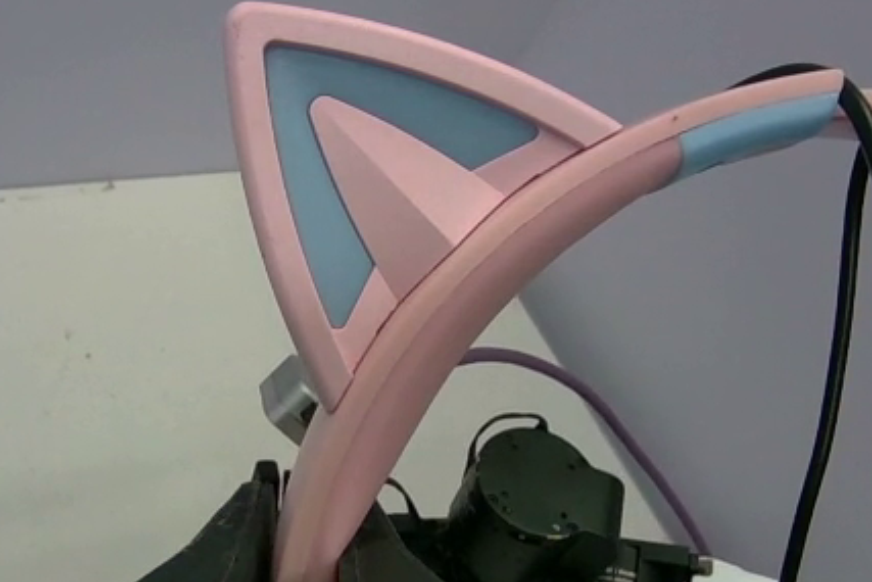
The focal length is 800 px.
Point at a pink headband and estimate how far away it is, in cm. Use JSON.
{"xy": [419, 176], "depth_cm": 10.6}
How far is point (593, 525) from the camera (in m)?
0.340
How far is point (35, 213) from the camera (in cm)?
79.5
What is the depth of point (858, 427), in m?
0.753
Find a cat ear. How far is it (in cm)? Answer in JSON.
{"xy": [382, 137], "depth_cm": 10.6}
